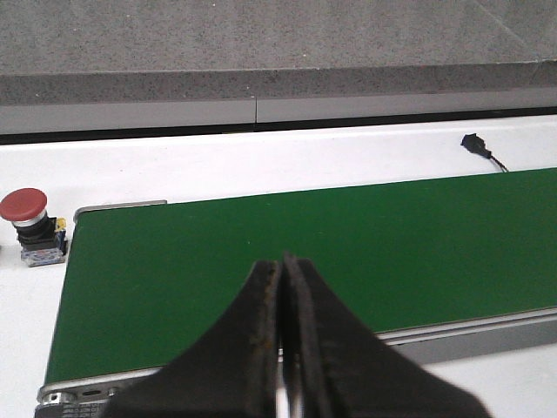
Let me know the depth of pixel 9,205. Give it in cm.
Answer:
37.4cm
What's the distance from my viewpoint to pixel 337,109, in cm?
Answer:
58.8cm
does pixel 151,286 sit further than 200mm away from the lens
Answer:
yes
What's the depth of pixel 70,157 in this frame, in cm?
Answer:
52.6cm
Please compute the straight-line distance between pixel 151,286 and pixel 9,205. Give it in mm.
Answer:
156mm
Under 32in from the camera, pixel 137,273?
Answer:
yes
